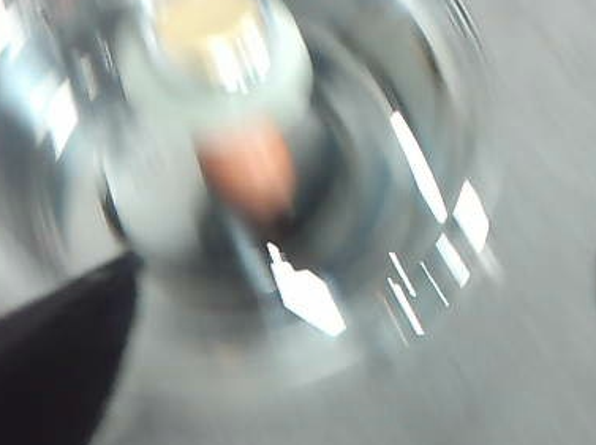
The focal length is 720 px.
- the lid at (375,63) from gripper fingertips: 26.3 centimeters
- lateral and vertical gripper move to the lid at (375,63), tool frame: 0.3 centimeters right; 3.2 centimeters down
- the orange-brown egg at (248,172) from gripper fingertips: 23.6 centimeters
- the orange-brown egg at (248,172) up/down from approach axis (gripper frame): 7.6 centimeters down
